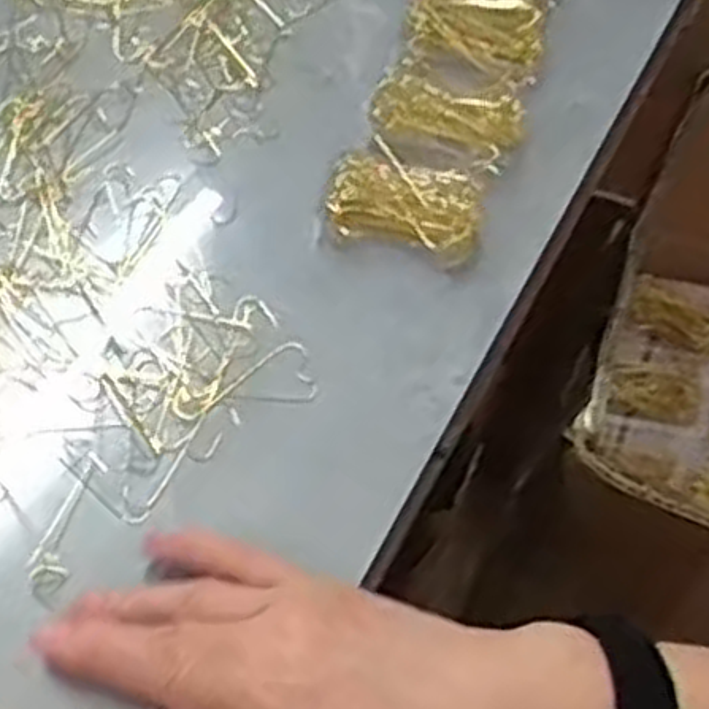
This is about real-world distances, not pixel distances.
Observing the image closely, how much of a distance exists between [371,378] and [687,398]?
41.9 centimetres

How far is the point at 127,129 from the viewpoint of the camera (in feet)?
1.852

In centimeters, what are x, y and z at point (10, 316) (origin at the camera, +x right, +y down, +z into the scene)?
(-15.2, -1.7, 48.1)

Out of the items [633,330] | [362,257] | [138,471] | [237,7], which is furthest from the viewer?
[633,330]

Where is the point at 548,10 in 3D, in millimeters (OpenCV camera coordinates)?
(101, -184, 628)

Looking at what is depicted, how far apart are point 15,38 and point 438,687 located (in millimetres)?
420

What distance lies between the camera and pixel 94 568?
0.410m

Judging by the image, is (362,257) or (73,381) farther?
(362,257)

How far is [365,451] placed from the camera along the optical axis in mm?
465

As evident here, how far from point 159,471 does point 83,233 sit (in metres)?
0.136

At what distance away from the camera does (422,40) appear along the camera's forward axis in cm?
60.9

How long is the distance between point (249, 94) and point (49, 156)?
0.112m

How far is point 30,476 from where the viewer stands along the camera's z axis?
0.433 meters

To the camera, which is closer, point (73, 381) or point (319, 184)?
point (73, 381)

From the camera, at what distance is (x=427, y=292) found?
0.518 m

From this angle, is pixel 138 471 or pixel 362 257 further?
pixel 362 257

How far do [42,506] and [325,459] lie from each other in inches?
4.57

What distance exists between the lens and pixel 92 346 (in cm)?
47.8

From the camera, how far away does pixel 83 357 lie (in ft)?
1.555

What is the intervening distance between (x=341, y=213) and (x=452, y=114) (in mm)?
88

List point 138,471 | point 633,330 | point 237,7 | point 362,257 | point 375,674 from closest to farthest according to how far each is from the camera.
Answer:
point 375,674 → point 138,471 → point 362,257 → point 237,7 → point 633,330

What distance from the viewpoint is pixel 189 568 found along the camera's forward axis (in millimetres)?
404

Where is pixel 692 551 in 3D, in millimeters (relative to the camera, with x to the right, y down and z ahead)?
(162, 96, 569)
